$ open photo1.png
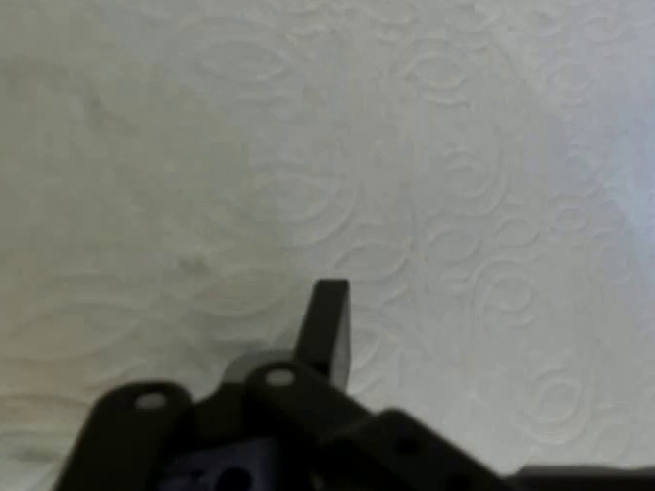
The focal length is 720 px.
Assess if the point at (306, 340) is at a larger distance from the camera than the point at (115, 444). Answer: Yes.
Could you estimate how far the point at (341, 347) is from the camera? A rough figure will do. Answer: 14 cm.
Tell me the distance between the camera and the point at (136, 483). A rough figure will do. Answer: 9 cm.
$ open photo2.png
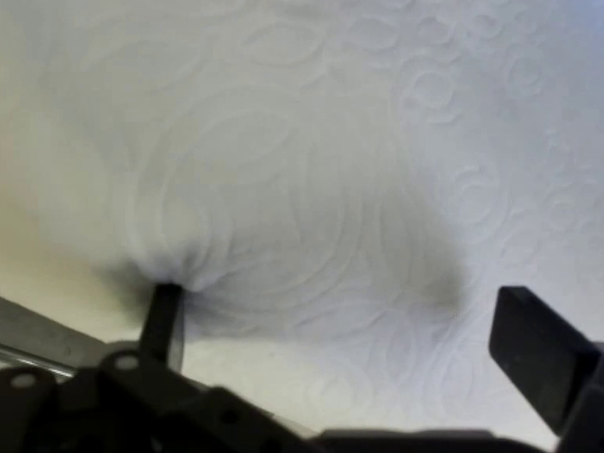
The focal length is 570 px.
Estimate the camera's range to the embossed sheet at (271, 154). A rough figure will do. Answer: 15 cm.
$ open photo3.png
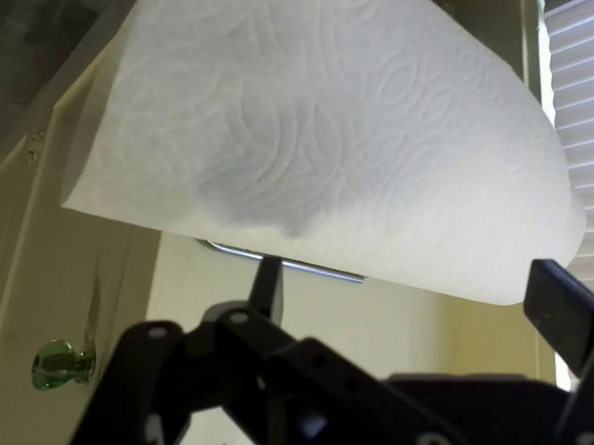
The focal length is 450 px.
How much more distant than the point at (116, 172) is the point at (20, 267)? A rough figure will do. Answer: 42 cm.
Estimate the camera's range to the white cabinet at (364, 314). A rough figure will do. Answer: 36 cm.
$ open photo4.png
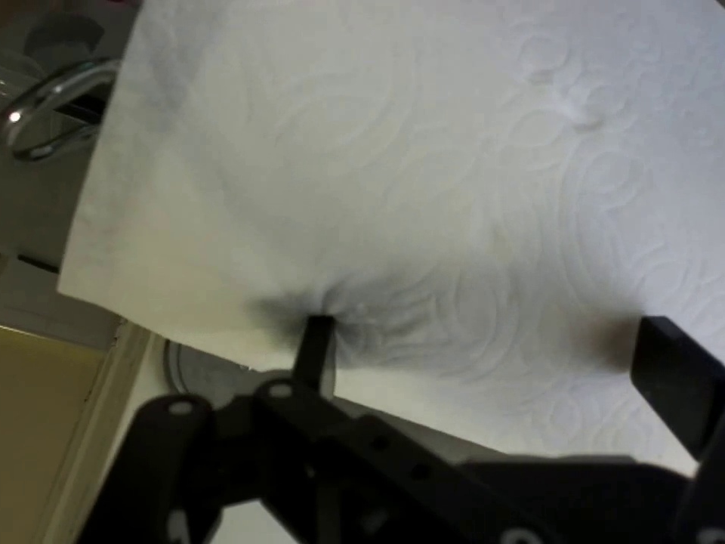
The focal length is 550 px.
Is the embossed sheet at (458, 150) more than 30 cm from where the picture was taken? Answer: No.
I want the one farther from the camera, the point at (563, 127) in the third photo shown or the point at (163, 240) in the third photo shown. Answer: The point at (563, 127) in the third photo shown.
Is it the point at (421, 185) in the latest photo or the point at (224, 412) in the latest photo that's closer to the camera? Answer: The point at (224, 412) in the latest photo.
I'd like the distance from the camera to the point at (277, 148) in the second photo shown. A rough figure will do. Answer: 15 cm.
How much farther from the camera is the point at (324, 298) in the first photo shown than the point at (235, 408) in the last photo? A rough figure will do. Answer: 3 cm.
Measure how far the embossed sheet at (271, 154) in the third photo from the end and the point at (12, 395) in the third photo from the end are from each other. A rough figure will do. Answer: 8 cm.
